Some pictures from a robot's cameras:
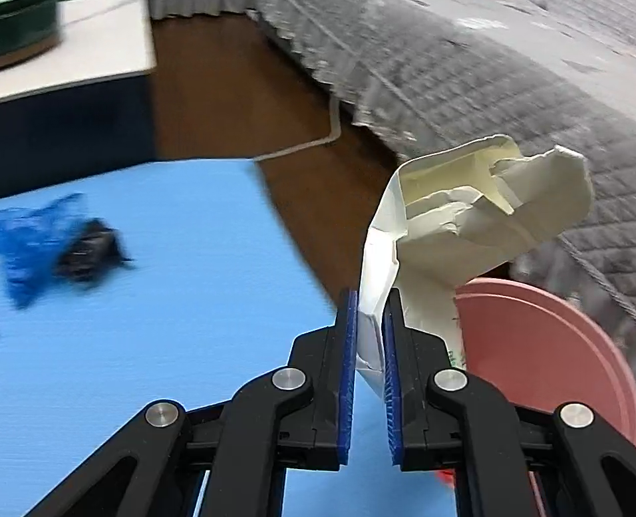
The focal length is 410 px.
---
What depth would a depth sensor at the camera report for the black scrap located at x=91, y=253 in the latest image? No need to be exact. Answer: 26 cm
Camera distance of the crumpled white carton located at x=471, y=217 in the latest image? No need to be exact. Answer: 13 cm
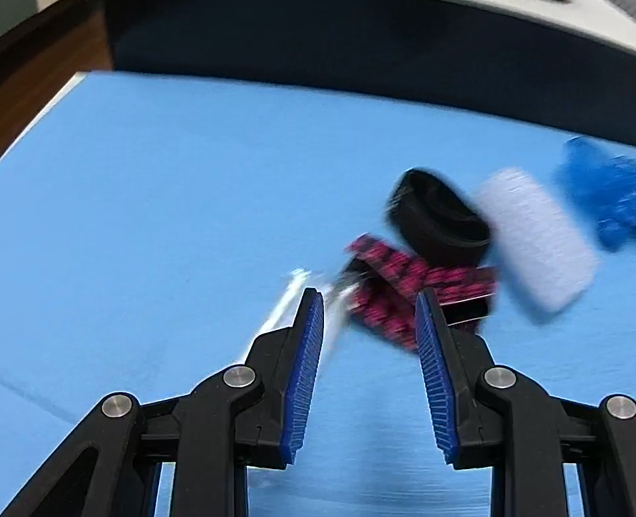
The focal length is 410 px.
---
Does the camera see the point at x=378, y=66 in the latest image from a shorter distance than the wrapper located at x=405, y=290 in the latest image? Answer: no
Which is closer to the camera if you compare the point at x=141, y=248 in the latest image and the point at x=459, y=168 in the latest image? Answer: the point at x=141, y=248 in the latest image
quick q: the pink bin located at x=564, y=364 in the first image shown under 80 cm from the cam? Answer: yes
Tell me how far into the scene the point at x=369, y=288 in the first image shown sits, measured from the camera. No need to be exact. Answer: 12 cm
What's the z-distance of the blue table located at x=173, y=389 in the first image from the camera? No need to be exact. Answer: 23 cm
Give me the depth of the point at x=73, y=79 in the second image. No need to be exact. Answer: 33 cm
